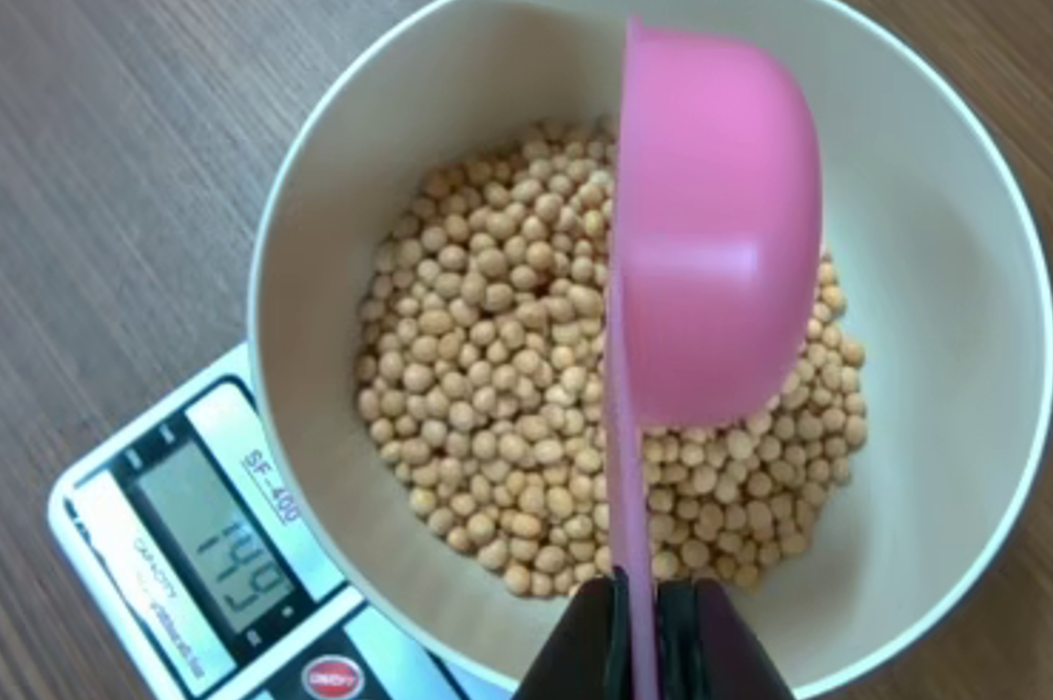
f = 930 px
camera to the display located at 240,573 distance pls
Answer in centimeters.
23.9 centimeters
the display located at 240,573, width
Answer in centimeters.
1.9 centimeters
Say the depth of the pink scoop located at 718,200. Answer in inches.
5.1 inches
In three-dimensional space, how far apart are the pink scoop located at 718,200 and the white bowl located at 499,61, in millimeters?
116 millimeters
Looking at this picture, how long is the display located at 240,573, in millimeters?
49 millimeters
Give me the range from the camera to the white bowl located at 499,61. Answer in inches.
8.9 inches
